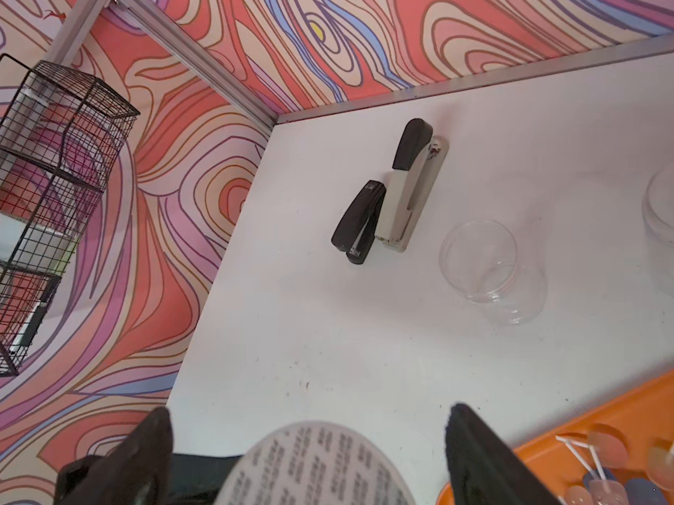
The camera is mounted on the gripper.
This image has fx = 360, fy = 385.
**Question:** To get the round white printed disc sharp after focusing on the stapler, would the focus have to move closer in?
**Answer:** yes

**Question:** In a y-up frame laid over the photo, is the y component of the offset vector from the stapler toward the round white printed disc positive or negative?
**Answer:** negative

**Question:** After exchanging the positions of the round white printed disc and the stapler, would the camera see the stapler as the nearer of the two?
**Answer:** yes

**Question:** Treating the image as a 2D array with row 0 at the bottom, is the round white printed disc in a higher-numbered row than the stapler?
**Answer:** no

**Question:** Is nudging the stapler to the right in the camera frame the way to close the gap between it and the gripper?
**Answer:** no

